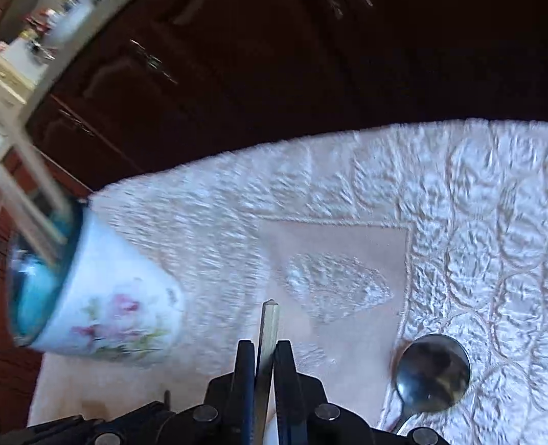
The distance from the camera to the spot at (107, 251) is 18.7 cm.
By my estimate, the quilted pale pink cloth at (509, 241) is 12.5 cm from the camera.
The cup at (111, 308) lies at roughly 18.0 cm from the camera.
The camera is separated from the spot at (429, 280) by 14.8 cm.
The spot at (211, 404) sits 7.8 cm from the camera.
Seen from the camera, the spot at (429, 308) lies at a depth of 14.6 cm.
The actual distance between the cup at (111, 308) and the quilted pale pink cloth at (509, 241) is close to 23.6 cm.
The real-world distance between the spot at (211, 404) and the spot at (196, 230) is approximately 18.1 cm.
